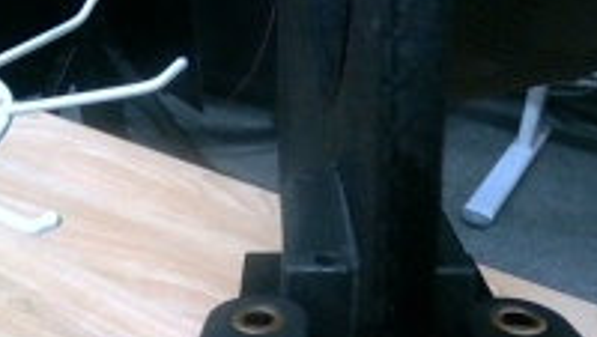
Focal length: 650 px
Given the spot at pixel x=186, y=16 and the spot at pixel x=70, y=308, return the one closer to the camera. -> the spot at pixel x=70, y=308
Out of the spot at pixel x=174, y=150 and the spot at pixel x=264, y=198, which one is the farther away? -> the spot at pixel x=174, y=150
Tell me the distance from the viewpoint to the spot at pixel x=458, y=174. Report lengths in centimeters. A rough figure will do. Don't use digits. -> one hundred sixty-four centimetres
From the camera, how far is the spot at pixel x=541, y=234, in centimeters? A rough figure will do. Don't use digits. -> one hundred forty-five centimetres
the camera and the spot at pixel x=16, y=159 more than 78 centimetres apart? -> nope
